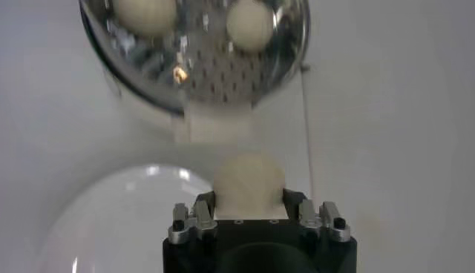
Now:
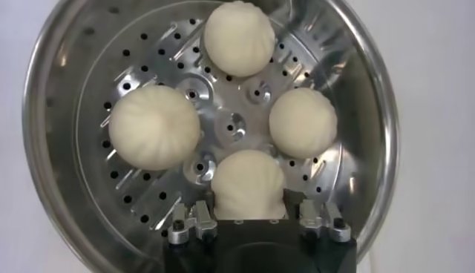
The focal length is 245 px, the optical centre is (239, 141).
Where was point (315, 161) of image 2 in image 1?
[260, 54]
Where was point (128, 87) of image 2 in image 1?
out of view
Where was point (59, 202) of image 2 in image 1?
[87, 10]
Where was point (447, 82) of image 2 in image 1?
[358, 26]
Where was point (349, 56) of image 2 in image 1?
out of view
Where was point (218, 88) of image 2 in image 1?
out of view
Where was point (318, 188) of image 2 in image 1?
[260, 75]
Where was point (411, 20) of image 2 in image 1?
out of view
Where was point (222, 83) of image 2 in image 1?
out of view
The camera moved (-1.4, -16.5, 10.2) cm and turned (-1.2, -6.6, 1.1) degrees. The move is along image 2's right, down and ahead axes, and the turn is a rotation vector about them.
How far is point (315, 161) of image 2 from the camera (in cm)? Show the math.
Match in image 1: (260, 54)
Lens distortion: small
Without the rotation = (260, 54) rotated by (1.2, 6.6, -1.1) degrees = (287, 46)
Disparity in y = 46 − 161 = -115 px
Pixels from centre = 46 − 141 = -95 px
Depth = (focal length × move down − pixels from centre × move ahead) / disparity = (245 × (-16.5) − (-95) × 10.2) / (-115) = (-4042.5 − (-969)) / (-115) = -3073.5 / (-115) = 26.7 cm
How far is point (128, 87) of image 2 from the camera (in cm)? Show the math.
Match in image 1: out of view, so can't triangulate
Estimated depth ≈ 23.1 cm
